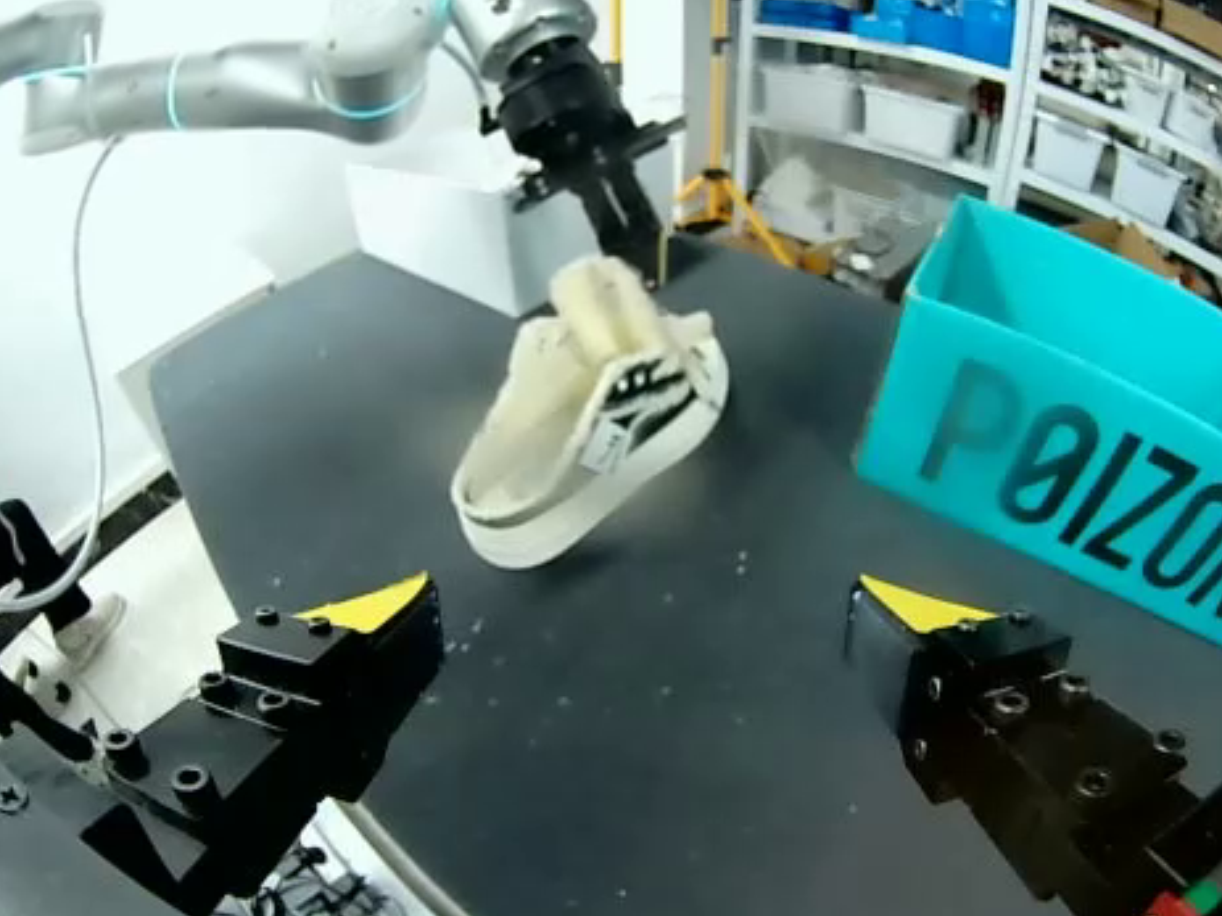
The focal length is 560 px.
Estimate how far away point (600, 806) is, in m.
0.221
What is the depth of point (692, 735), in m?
0.254
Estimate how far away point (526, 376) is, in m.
0.370
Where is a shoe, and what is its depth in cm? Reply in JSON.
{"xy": [613, 389], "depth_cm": 34.0}
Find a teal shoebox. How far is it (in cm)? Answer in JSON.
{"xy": [1072, 407], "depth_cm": 26.4}
